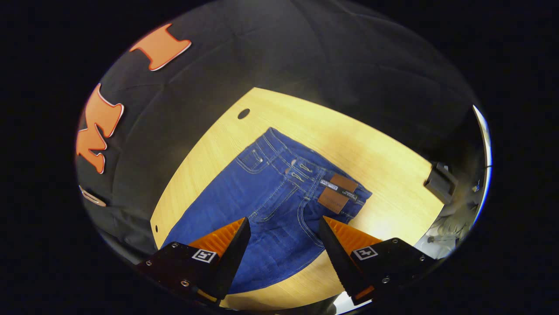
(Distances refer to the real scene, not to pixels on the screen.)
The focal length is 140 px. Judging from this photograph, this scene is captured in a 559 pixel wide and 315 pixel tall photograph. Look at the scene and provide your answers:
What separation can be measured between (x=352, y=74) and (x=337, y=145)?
0.46 m

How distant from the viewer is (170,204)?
0.46 metres

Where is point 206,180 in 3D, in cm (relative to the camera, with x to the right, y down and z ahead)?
(-23.2, 6.7, 39.6)

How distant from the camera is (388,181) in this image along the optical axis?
0.20 metres

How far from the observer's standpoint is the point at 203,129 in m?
0.53

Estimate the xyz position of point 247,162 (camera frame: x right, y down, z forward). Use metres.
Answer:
(-0.082, 0.004, 0.340)

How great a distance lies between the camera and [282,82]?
0.56 meters

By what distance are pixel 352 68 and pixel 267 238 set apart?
69.7 centimetres

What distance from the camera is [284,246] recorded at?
0.21 m

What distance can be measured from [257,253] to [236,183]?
0.19 meters

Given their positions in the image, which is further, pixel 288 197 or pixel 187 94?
pixel 187 94

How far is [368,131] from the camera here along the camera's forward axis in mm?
256

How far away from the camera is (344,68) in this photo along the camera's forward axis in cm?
42.3

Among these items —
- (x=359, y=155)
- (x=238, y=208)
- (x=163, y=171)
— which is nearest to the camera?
(x=359, y=155)

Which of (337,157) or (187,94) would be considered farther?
(187,94)

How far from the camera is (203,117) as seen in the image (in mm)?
493

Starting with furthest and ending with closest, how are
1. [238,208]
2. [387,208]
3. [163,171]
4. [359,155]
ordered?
1. [163,171]
2. [238,208]
3. [359,155]
4. [387,208]

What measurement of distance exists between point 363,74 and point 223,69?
1.836 feet

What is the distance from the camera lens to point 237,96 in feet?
1.75

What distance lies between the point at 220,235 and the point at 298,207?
0.15 meters

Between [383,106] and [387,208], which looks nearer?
[387,208]

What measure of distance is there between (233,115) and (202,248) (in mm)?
525

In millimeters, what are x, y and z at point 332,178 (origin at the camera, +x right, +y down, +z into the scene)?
(84, 31, 213)
